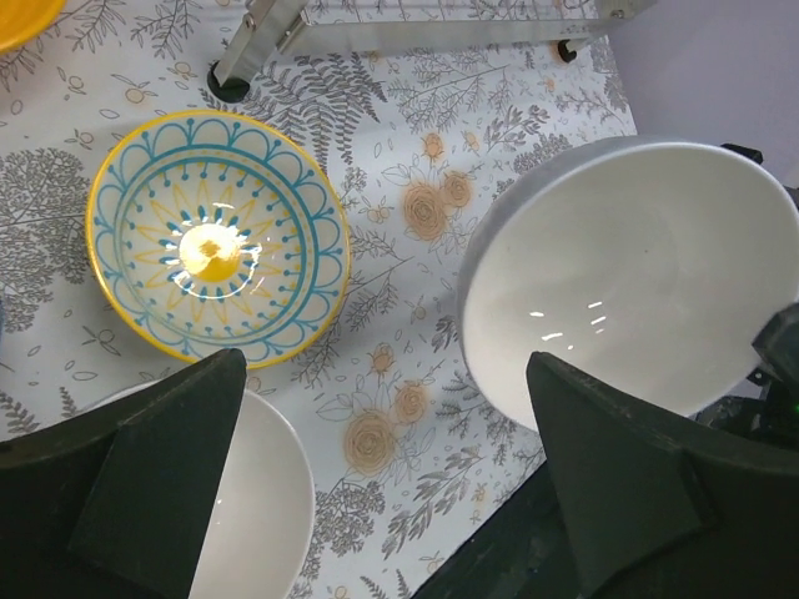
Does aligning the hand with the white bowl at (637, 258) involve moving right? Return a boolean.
True
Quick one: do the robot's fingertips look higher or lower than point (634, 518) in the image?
The robot's fingertips are higher in the image.
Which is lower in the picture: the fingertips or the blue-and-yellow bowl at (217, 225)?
The fingertips are lower in the picture.
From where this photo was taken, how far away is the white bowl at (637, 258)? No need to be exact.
Looks like 21 cm.
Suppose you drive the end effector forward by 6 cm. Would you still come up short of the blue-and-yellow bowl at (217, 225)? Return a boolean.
True
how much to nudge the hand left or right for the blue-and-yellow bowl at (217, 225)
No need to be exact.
Roughly 9 cm left.
